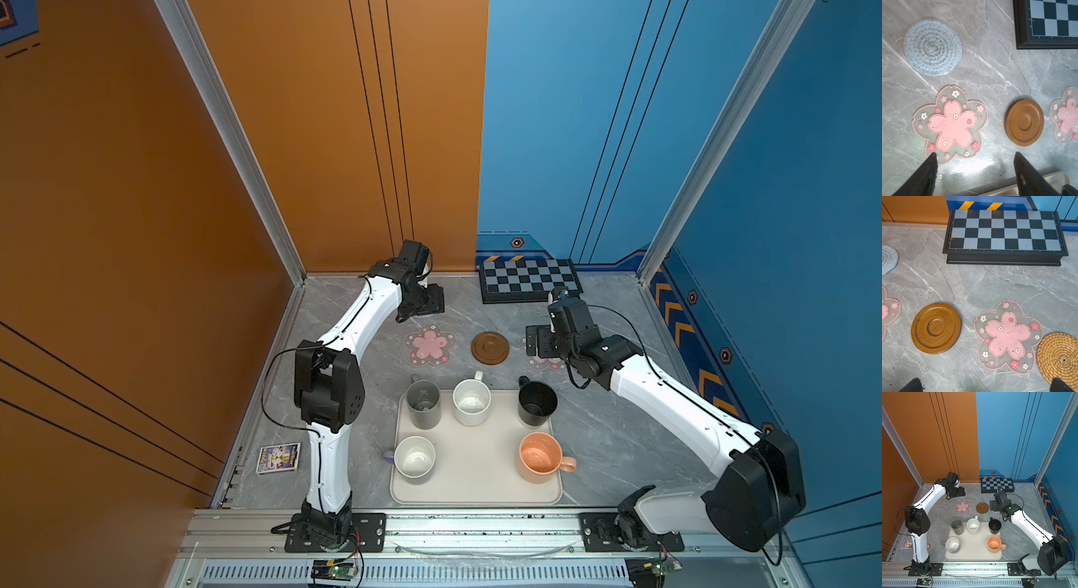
1. How much farther forward along the tool axis is the rattan coaster near 1064,359 than the fingertips?
(A) 137 millimeters
(B) 275 millimeters
A
2. Side offset from my fingertips to the rattan coaster near 1064,359?
(A) 165 millimeters left
(B) 165 millimeters right
B
